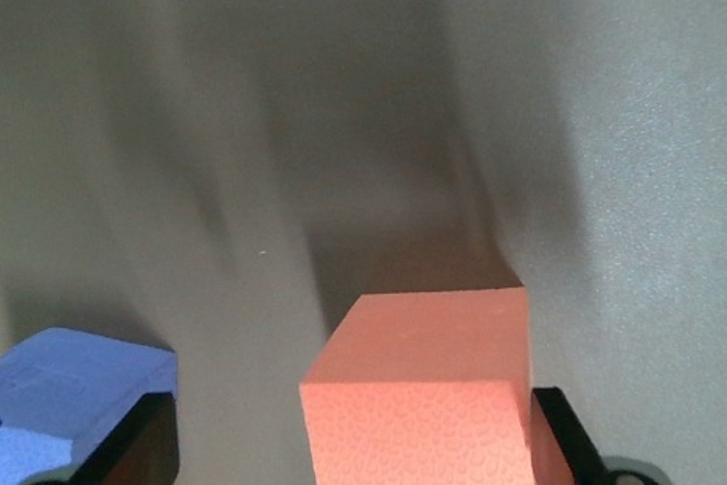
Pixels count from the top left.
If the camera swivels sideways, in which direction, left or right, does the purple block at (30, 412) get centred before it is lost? left
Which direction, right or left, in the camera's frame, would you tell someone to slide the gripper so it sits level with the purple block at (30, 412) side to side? left
